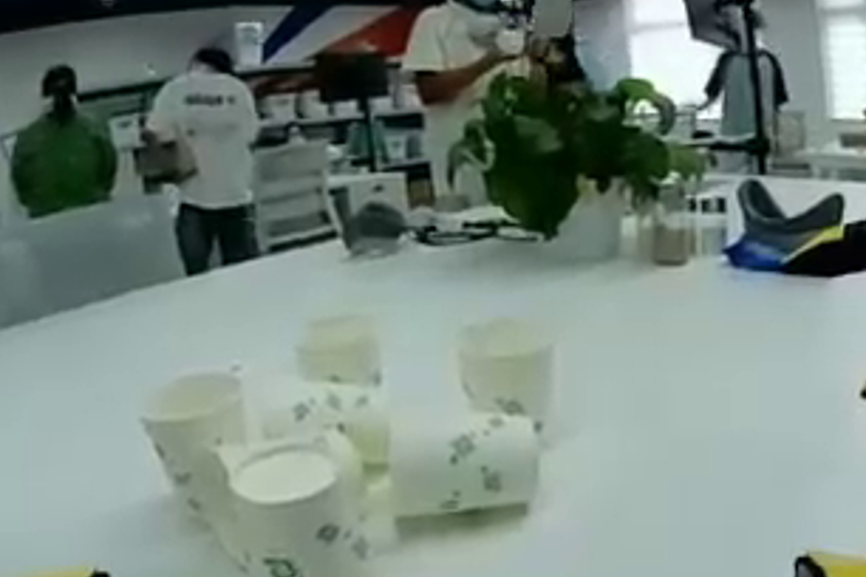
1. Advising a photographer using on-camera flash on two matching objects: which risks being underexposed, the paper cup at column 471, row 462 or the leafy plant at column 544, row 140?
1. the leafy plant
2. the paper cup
1
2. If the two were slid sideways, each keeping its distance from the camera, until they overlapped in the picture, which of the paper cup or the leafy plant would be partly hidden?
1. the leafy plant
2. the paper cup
1
